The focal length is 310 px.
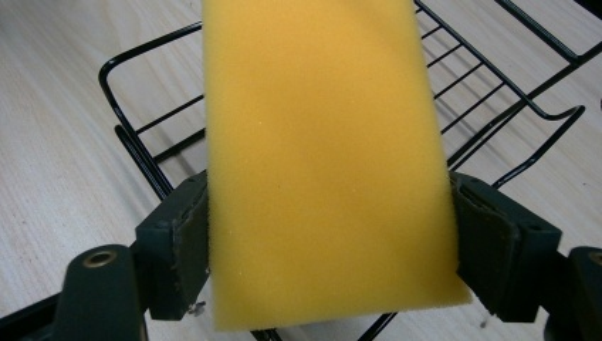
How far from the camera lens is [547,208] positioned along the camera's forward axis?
192mm

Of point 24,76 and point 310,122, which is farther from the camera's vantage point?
point 24,76

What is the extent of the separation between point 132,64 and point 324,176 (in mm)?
175

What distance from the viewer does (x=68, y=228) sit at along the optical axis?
15.3 cm

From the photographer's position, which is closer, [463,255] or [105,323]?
[105,323]

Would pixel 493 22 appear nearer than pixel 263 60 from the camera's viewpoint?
No

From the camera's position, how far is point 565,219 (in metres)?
0.190

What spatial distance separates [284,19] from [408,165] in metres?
0.056

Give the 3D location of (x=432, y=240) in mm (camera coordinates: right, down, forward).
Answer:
(36, 19, 84)

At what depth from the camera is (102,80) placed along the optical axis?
0.131 m

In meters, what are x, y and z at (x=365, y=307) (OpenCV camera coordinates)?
(0.017, 0.036, 0.082)

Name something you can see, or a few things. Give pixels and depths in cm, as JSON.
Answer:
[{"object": "yellow sponge", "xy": [323, 158], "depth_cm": 8.6}]

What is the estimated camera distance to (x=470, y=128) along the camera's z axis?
21.1cm

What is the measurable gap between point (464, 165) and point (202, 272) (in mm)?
179

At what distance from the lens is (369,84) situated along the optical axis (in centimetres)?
8.9

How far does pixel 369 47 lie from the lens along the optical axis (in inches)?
3.58

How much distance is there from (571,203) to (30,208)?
1.025 feet

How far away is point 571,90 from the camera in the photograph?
0.784 ft
